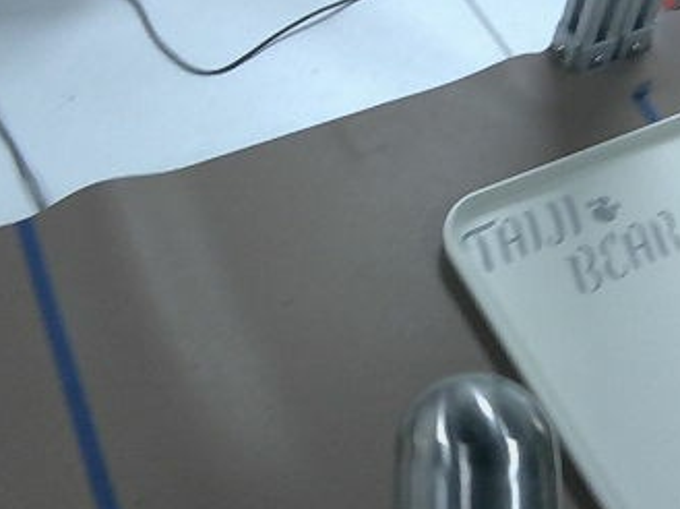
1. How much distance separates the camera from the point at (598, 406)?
20.8 in.
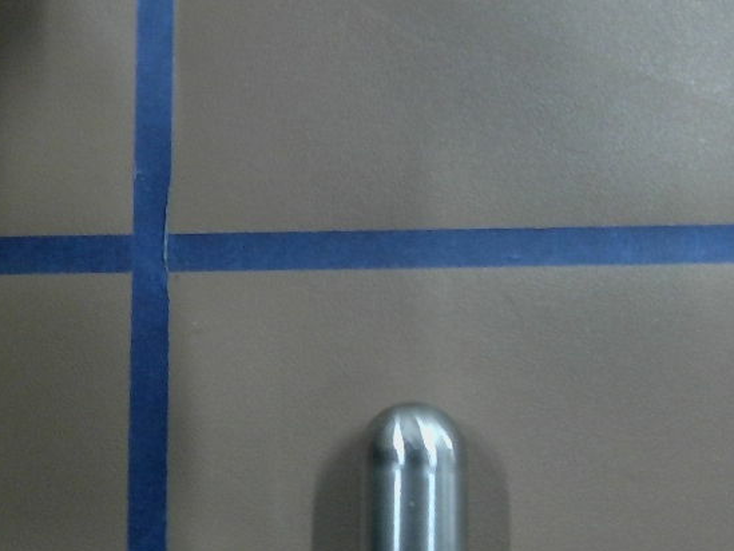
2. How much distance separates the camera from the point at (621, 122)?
6.2 in.
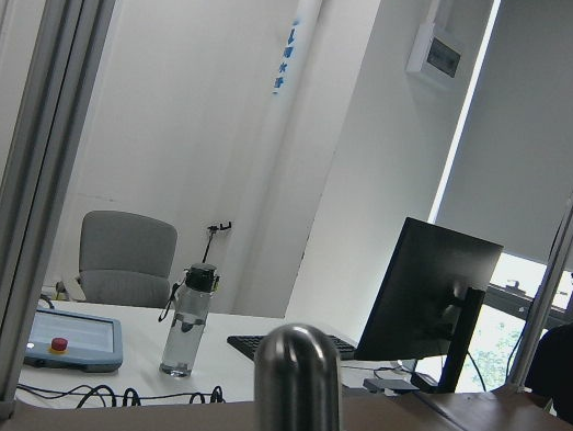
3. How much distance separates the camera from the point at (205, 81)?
105.6 in.
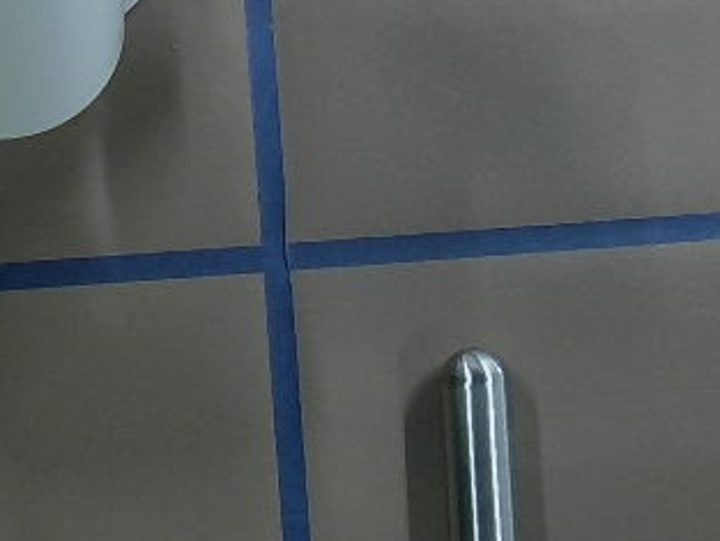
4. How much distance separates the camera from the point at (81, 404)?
14.7 in.
